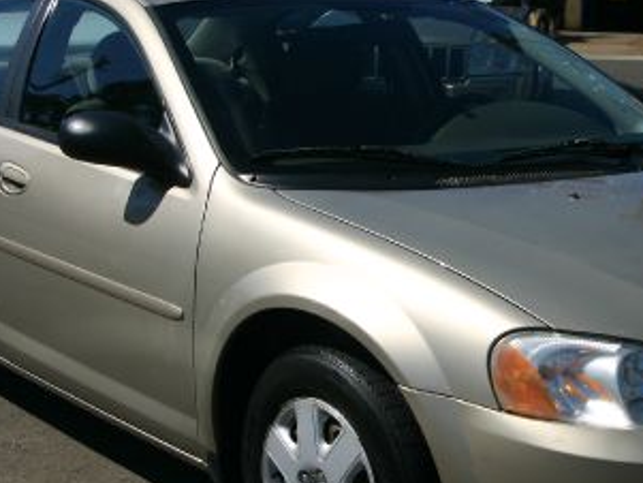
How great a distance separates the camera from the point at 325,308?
11.4ft

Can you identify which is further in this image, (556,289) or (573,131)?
(573,131)

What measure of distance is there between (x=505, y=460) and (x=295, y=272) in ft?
2.52

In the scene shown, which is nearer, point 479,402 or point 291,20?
point 479,402

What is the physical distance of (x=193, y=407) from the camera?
13.1 feet

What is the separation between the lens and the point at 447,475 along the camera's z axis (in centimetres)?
323

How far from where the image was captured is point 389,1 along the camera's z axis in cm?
482

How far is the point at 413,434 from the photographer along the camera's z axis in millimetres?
3310

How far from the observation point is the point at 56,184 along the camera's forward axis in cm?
450

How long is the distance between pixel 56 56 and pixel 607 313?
2.31 metres

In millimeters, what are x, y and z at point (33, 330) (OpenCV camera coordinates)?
(-888, 275, 4710)

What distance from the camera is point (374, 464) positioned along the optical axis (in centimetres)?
337

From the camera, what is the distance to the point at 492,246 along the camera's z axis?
3.48 meters

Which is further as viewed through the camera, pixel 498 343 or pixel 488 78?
pixel 488 78

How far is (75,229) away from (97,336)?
1.03 feet

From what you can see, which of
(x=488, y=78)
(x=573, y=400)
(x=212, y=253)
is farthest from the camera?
(x=488, y=78)

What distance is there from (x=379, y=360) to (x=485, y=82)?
1.53 metres

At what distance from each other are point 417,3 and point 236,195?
1.30 meters

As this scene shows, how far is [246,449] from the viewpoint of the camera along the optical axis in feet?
12.5

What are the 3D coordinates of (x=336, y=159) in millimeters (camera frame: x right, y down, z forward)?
(41, -221, 4066)

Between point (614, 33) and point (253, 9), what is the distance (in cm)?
3767

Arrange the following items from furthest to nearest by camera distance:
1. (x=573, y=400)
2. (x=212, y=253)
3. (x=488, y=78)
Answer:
1. (x=488, y=78)
2. (x=212, y=253)
3. (x=573, y=400)

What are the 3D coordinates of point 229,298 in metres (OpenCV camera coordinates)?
(-0.23, 0.14, 3.78)
